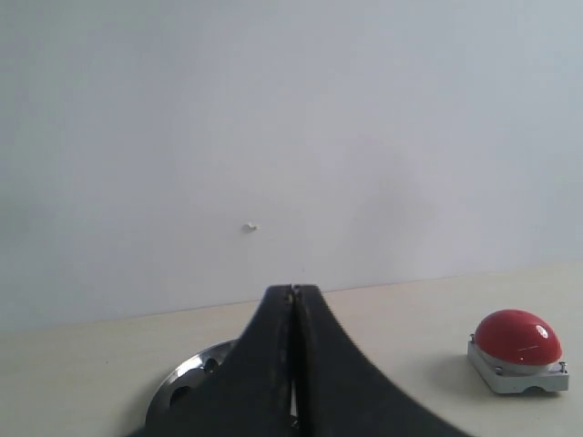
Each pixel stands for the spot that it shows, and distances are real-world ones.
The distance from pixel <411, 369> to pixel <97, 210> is 46.3 cm.
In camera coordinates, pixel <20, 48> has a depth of 55.3 cm.
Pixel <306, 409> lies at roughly 7.5 cm from the camera.
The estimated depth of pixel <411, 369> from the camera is 54.8 cm.
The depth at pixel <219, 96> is 63.1 cm.
